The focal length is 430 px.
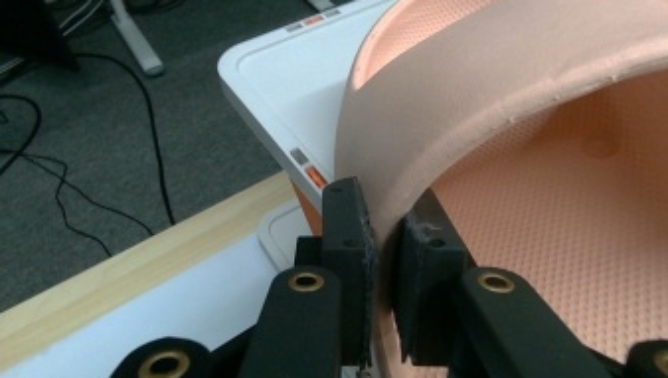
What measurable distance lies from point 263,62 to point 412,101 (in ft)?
0.477

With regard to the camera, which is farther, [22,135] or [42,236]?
[22,135]

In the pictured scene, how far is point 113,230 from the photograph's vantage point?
44.85 inches

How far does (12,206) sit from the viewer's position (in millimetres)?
1174

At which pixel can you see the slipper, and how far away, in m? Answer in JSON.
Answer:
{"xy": [599, 204], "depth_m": 0.177}

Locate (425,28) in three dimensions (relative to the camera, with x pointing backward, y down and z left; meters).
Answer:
(-0.171, -0.064, -0.037)

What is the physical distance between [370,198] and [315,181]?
8.0 centimetres

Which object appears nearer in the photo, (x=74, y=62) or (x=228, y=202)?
(x=228, y=202)

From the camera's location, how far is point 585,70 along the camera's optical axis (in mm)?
78

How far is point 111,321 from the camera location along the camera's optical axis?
0.313m

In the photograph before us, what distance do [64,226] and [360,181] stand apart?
4.155 ft

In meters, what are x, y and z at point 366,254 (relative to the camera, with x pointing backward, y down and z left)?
(-0.079, 0.012, -0.006)

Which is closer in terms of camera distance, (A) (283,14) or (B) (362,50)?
(B) (362,50)

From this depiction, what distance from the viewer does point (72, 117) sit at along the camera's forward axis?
138.2cm

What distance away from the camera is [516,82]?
82 mm

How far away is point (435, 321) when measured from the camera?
0.260 ft

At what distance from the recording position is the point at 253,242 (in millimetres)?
355

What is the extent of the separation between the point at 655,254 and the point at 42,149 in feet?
5.009
